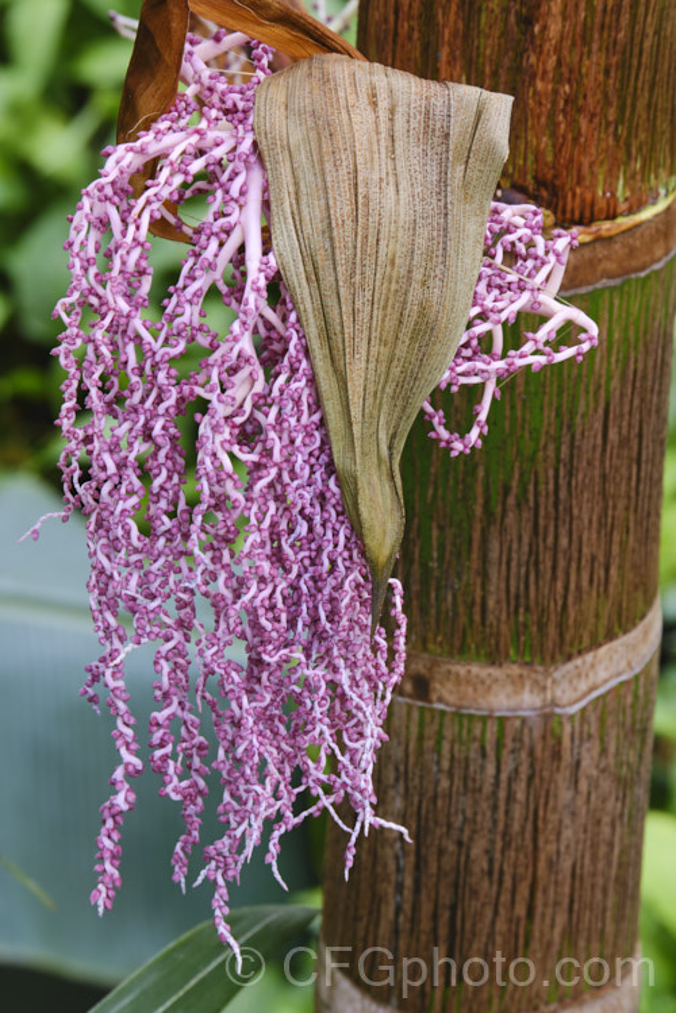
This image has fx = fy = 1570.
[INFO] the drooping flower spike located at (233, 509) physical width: 24 centimeters
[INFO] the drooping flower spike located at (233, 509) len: 39 centimeters
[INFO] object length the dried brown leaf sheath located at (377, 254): 24 centimeters
